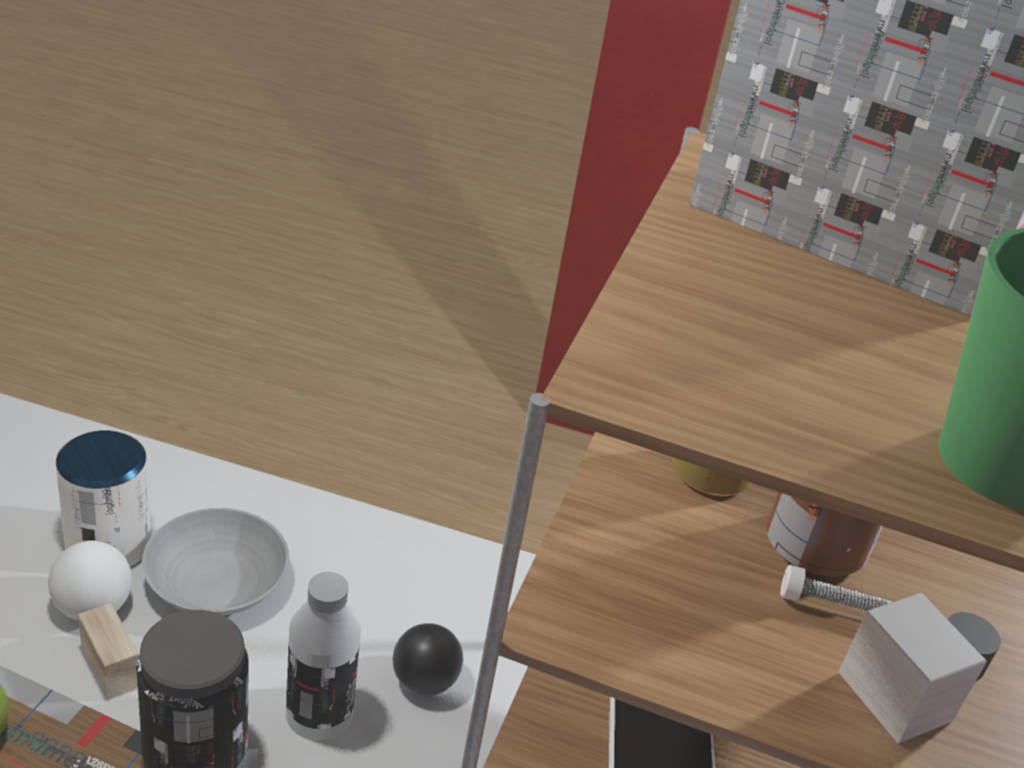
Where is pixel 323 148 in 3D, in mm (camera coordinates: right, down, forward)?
(-470, -588, 3110)

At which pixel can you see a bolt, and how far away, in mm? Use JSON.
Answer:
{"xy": [824, 591], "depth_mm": 707}

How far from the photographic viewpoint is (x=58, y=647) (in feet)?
3.381

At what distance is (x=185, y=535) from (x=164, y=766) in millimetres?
251

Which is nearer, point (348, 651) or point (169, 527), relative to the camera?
point (348, 651)

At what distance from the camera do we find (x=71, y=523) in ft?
3.496

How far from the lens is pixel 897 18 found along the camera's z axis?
2.013 feet

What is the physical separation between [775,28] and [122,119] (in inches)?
106.92

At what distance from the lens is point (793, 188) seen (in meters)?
0.685

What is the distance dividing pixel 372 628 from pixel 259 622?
0.320ft

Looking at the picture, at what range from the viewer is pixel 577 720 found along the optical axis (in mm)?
831

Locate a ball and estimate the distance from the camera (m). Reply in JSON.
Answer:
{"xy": [427, 659], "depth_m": 1.008}

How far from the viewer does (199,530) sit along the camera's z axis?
1133 millimetres

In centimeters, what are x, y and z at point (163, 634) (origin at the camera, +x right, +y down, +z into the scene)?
(-25.3, 18.2, 90.5)

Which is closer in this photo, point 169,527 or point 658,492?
point 658,492

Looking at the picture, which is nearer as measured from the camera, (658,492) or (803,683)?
(803,683)

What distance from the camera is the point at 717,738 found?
0.835 meters

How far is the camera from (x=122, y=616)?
106.5 cm

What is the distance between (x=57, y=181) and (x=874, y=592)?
98.12 inches
